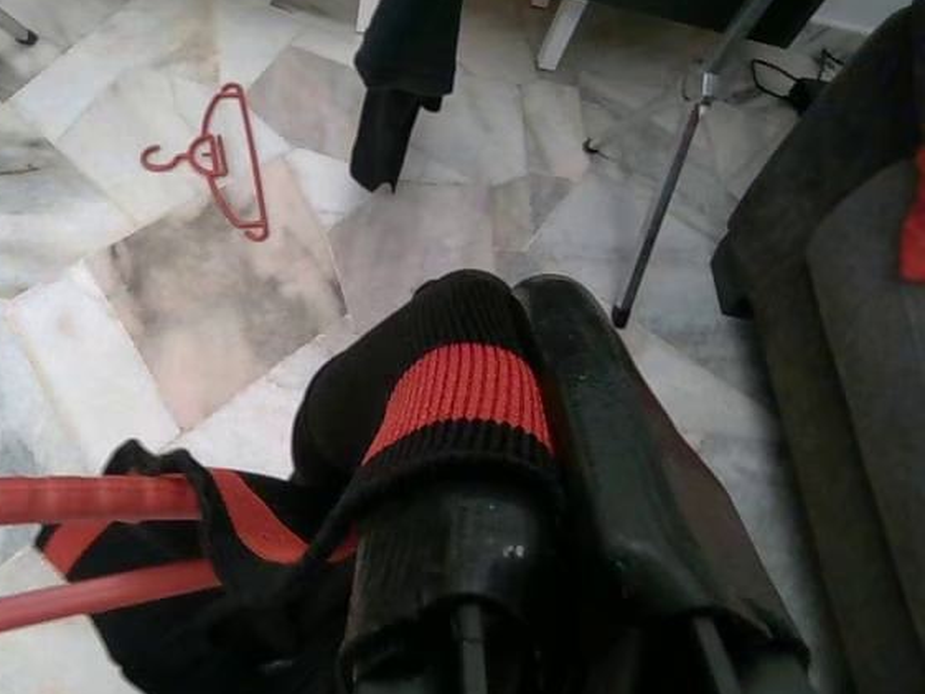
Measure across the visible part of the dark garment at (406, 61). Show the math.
True size: about 10.0 cm
Endpoints: (357, 54), (453, 69)
Apparent size = sqrt((453 - 357)^2 + (69 - 54)^2) = 97 px
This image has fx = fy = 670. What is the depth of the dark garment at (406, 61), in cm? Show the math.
Depth = focal length * true size / apparent size = 670 * 10.0 / 97 = 69.1 cm
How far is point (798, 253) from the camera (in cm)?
89.9
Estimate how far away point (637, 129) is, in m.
1.31
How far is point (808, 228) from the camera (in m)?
0.89
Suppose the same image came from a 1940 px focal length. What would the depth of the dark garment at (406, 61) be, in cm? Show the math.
Depth = focal length * true size / apparent size = 1940 * 10.0 / 97 = 200.0 cm
